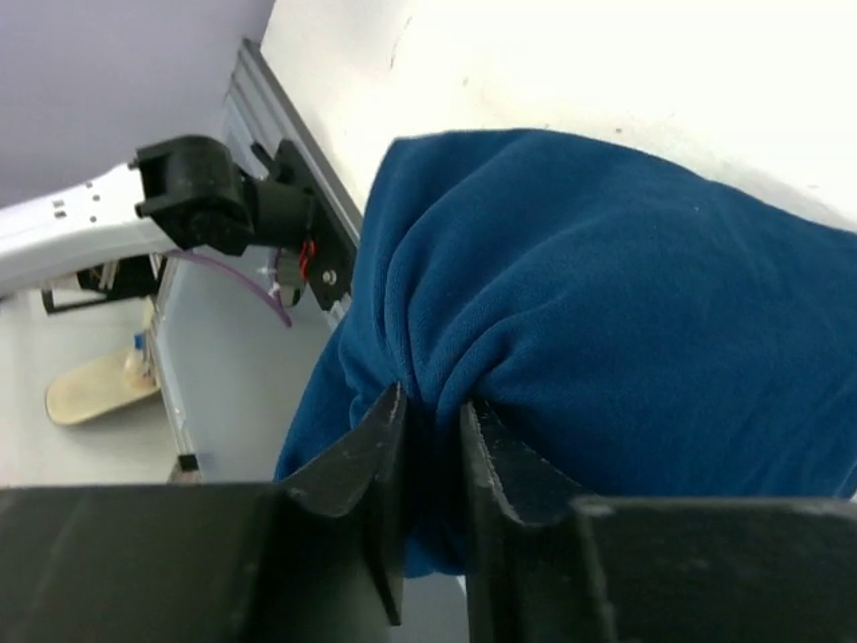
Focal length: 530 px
> Align with the navy t-shirt located at x=603, y=308: left or right?
right
> How far should I advance the hand so its fingertips are level with the navy t-shirt located at x=603, y=308, in m?
0.011
